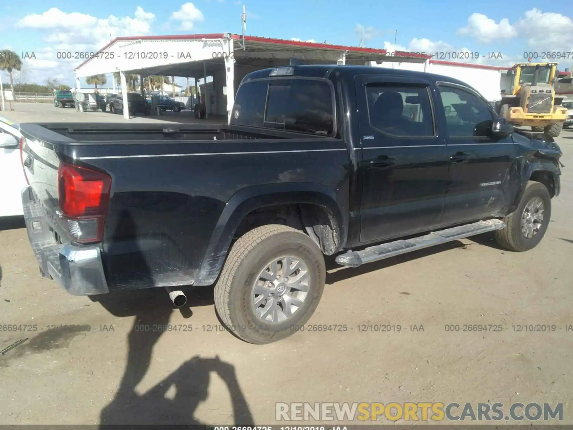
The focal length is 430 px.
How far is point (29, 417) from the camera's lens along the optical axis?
8.29 ft

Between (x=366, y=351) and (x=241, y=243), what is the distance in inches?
50.3

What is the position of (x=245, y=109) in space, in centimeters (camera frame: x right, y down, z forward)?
(-44, -112, 456)

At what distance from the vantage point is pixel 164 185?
262cm

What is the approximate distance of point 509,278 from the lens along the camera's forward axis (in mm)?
4677

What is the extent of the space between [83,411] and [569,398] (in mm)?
3107

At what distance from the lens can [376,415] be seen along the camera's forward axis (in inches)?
105

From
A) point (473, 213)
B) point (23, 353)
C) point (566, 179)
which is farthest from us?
point (566, 179)

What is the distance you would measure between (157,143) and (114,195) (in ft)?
1.33

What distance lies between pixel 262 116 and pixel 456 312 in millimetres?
2621

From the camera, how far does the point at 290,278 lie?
3.37m

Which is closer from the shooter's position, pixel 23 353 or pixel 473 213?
pixel 23 353

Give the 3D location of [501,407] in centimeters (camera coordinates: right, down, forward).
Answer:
(138, 123, 274)

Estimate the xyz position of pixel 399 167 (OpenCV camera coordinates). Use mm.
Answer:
(990, -416, 3750)

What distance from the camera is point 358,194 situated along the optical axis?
3.55 metres

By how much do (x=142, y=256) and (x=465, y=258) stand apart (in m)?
4.00

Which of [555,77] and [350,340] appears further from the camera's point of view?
[555,77]

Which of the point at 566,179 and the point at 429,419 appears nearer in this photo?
the point at 429,419

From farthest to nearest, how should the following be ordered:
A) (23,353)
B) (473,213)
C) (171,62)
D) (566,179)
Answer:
(171,62)
(566,179)
(473,213)
(23,353)

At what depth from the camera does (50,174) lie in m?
2.80

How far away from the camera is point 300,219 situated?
12.1 feet

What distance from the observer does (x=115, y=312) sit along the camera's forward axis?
3766mm

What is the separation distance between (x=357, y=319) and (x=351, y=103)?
6.08ft
